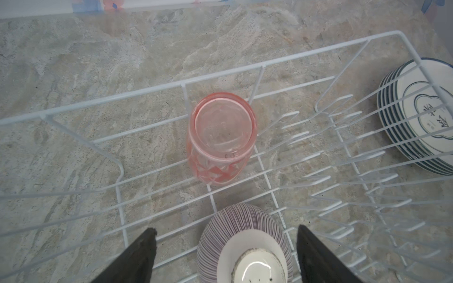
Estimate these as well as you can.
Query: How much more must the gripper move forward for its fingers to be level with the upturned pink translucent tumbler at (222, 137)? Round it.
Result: 0.07 m
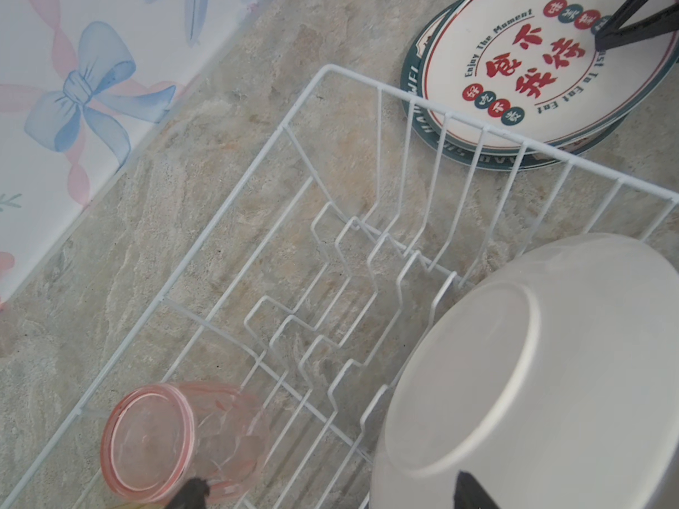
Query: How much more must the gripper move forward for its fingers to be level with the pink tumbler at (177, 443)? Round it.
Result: 0.10 m
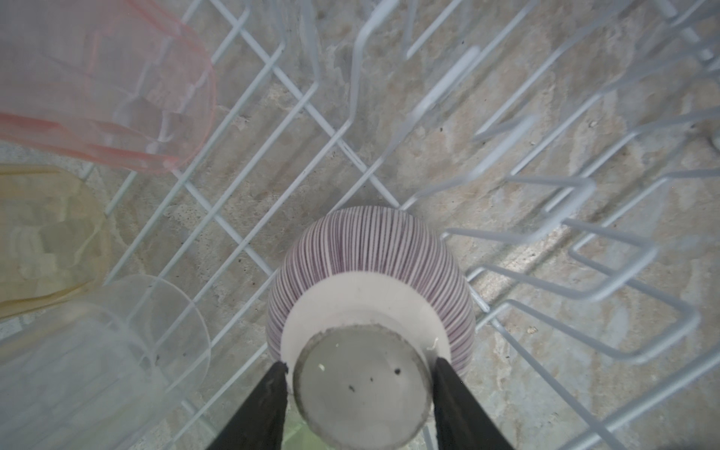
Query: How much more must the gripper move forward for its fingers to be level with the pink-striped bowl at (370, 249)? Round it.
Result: 0.03 m
